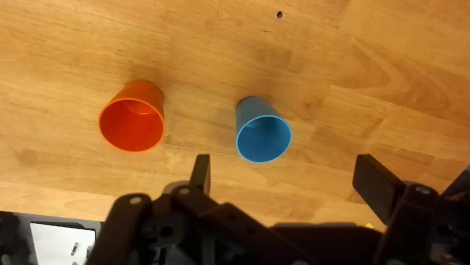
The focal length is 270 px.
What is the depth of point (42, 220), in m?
0.893
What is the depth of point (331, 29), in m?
0.380
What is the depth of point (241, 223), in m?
0.087
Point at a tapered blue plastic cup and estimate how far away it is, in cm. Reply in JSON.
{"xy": [263, 130], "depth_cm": 42.9}
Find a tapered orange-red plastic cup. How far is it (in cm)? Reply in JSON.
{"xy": [132, 116], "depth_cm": 40.6}
